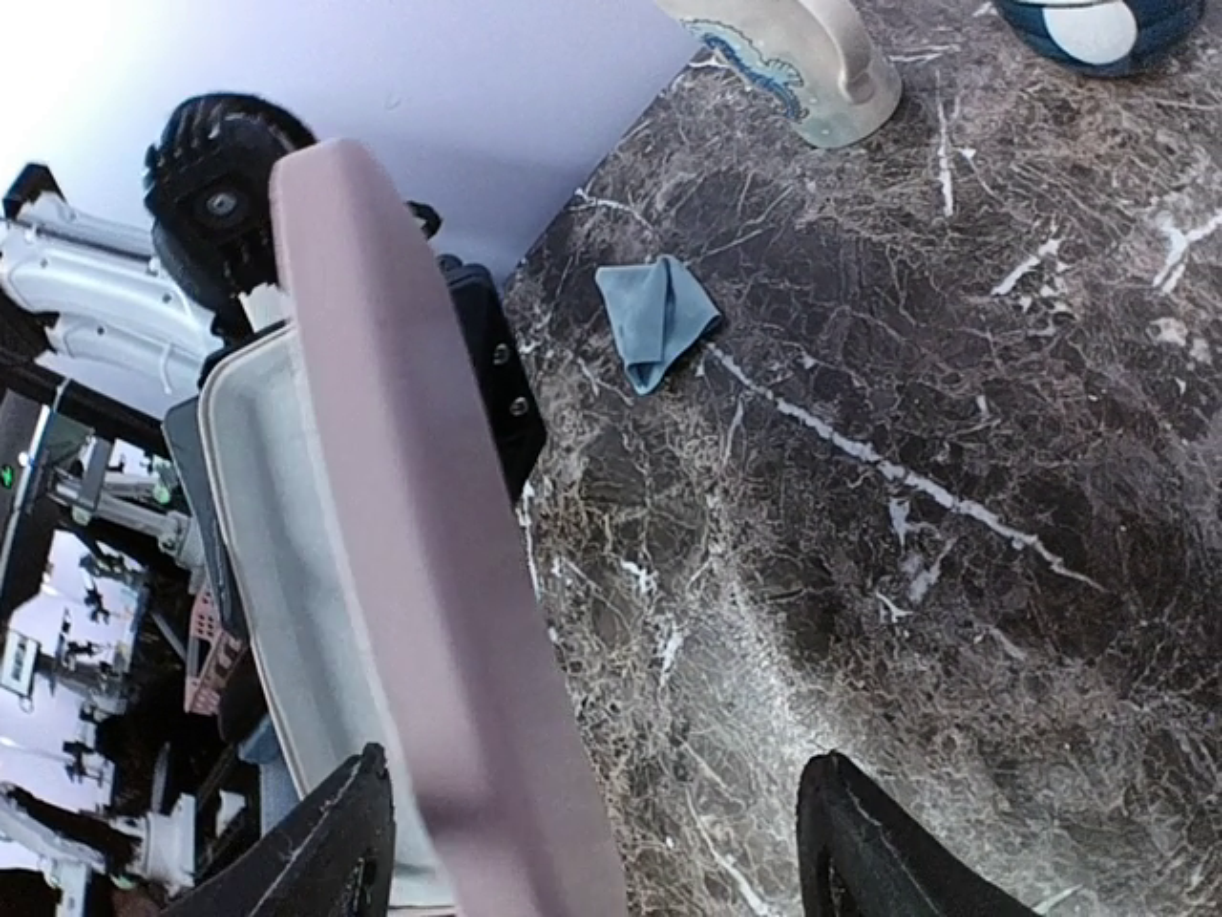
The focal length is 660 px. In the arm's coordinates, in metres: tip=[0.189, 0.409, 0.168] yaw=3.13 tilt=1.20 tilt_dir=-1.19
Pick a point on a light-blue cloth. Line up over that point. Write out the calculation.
Light-blue cloth: pixel (659, 310)
Spot straight below the gripper: (595, 792)
Offset right in the picture ~ -0.089 m (as if seen from straight overhead; perspective puts the point's pixel right of the landing spot)
Offset up in the picture ~ 0.281 m
Picture right, in the arm's axes = (cos(yaw), sin(yaw)) = (cos(3.13), sin(3.13)) = (-1.000, 0.012)
Picture up, in the arm's axes = (-sin(yaw), cos(yaw)) = (-0.012, -1.000)
Move = offset right * picture right + offset up * picture up = -0.089 * (-1.000, 0.012) + 0.281 * (-0.012, -1.000) = (0.086, -0.282) m
New position = tip + move = (0.189, 0.409) + (0.086, -0.282) = (0.275, 0.127) m
Length of the move = sqrt(0.086**2 + (-0.282)**2) = 0.295 m
Lined up to begin with (within 0.02 m)? 0.295 >= 0.02, so no
